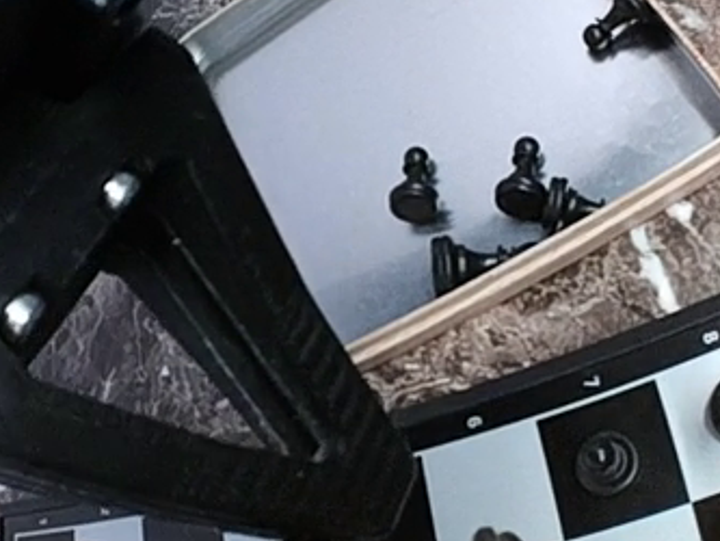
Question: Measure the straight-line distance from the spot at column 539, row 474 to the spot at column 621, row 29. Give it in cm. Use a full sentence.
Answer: A string stretched from the spot at column 539, row 474 to the spot at column 621, row 29 would measure 13.9 centimetres.

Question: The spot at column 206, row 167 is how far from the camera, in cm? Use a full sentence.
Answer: The distance between the lens and the spot at column 206, row 167 is 9.8 centimetres.

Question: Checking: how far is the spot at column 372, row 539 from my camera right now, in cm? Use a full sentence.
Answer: Seen from the camera, the spot at column 372, row 539 lies at a depth of 11.0 centimetres.

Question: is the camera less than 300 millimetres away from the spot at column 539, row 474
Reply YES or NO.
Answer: YES

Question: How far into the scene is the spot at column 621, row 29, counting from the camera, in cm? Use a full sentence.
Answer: Seen from the camera, the spot at column 621, row 29 lies at a depth of 22.0 centimetres.

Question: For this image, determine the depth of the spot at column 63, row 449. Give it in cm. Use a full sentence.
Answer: The camera is separated from the spot at column 63, row 449 by 7.8 centimetres.

